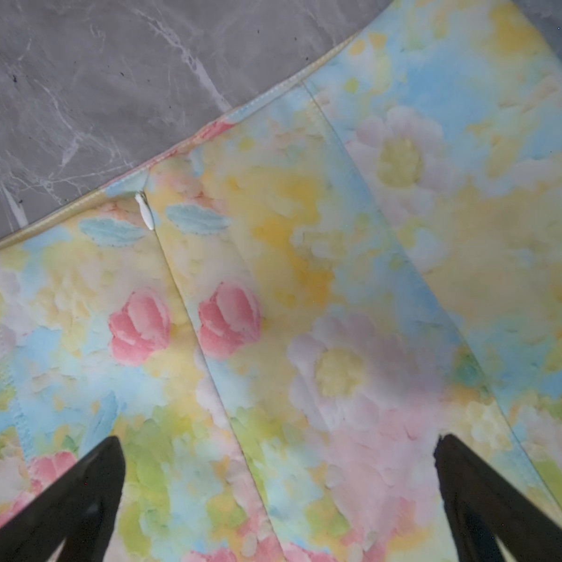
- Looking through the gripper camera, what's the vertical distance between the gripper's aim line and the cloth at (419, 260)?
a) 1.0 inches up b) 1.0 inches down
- a)
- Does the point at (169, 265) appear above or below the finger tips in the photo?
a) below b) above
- b)
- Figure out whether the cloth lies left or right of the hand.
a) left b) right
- b)
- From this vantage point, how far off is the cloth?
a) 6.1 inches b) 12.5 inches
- a)
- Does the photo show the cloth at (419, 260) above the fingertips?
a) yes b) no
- a)
